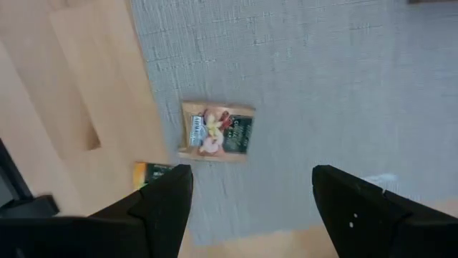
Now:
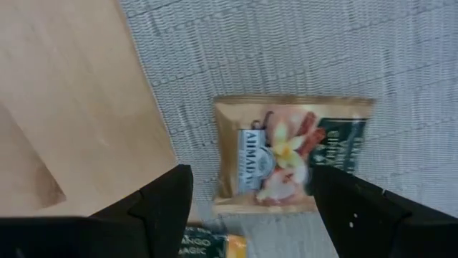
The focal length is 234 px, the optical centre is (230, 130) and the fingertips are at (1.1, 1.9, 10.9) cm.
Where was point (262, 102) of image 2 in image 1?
[204, 104]
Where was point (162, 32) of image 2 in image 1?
[161, 69]
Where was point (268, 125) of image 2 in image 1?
[205, 115]
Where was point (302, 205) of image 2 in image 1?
[222, 157]
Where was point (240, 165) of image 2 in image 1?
[191, 132]
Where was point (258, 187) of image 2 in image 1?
[199, 144]
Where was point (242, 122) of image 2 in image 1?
[193, 113]
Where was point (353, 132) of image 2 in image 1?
[246, 122]
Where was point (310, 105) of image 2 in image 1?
[226, 108]
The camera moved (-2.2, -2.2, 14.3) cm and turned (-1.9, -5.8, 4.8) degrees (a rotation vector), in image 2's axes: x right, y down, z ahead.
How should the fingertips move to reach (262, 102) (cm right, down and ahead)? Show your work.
In image 1: (204, 104)
Lens distortion: small
With the camera's turn undone = (204, 104) rotated by (1.9, 5.8, -4.8) degrees = (225, 98)
Disparity in x = 225 - 262 = -37 px
Pixels from centre = 225 - 230 = -5 px
Depth = (focal length * move right - pixels from centre * move ahead) / disparity = (234 * (-2.2) - (-5) * 14.3) / (-37) = (-514.8 - (-71.5)) / (-37) = -443.3 / (-37) = 12.0 cm
Right of the camera = (x - centre x) * depth / focal length = (262 - 230) * 12.0 / 234 = 1.6 cm
Down from the camera = (y - centre y) * depth / focal length = (102 - 130) * 12.0 / 234 = -1.4 cm
Offset = (right, down, depth) - fingertips = (1.6, -1.4, 12.0) - (1.1, 1.9, 10.9) = (0.5, -3.3, 1.1) cm
Between the fingers? no
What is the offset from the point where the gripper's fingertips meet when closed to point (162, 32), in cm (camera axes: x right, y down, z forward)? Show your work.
In image 1: (161, 69)
Lens distortion: small
With the camera's turn undone = (161, 69) rotated by (1.9, 5.8, -4.8) degrees = (181, 67)
Disparity in y = 67 - 32 = 35 px
Pixels from centre = 67 - 130 = -63 px
Depth = (focal length * move down - pixels from centre * move ahead) / disparity = (234 * (-2.2) - (-63) * 14.3) / 35 = (-514.8 - (-900.9)) / 35 = 386.1 / 35 = 11.0 cm
Right of the camera = (x - centre x) * depth / focal length = (162 - 230) * 11.0 / 234 = -3.2 cm
Down from the camera = (y - centre y) * depth / focal length = (32 - 130) * 11.0 / 234 = -4.6 cm
Offset = (right, down, depth) - fingertips = (-3.2, -4.6, 11.0) - (1.1, 1.9, 10.9) = (-4.3, -6.5, 0.1) cm
Between the fingers? no
